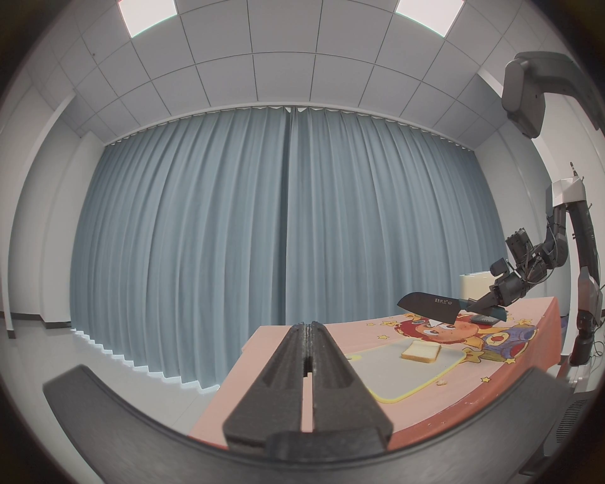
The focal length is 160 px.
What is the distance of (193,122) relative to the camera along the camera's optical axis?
1509 millimetres

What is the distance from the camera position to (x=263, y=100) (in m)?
1.558

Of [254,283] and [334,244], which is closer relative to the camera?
[254,283]

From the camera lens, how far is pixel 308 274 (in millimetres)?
1184

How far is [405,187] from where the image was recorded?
1449 mm

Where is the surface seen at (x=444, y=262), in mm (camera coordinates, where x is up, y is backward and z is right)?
(-208, -1303, 1402)

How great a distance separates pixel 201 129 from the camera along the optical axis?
1481 millimetres

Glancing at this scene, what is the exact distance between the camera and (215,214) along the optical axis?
125.0 centimetres

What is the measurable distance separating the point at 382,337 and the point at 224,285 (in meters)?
1.074

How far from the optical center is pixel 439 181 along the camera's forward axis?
1.515m

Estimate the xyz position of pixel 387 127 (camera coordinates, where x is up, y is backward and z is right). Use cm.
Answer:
(143.8, -167.4, 107.4)

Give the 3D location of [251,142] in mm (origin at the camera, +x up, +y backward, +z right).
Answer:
(975, -1447, -503)

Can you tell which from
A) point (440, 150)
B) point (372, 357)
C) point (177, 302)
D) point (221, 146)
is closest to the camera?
point (372, 357)

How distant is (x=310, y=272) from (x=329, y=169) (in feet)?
3.064

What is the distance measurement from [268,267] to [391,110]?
2376 mm

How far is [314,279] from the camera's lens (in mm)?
1173

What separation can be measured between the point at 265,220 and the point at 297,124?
116.5 cm

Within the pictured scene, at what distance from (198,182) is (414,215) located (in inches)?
80.30

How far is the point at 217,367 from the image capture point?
38.20 inches

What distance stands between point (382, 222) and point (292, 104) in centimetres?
170.8

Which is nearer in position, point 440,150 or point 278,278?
point 278,278

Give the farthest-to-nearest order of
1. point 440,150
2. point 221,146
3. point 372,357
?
point 440,150 > point 221,146 > point 372,357

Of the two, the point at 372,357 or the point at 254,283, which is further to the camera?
the point at 254,283
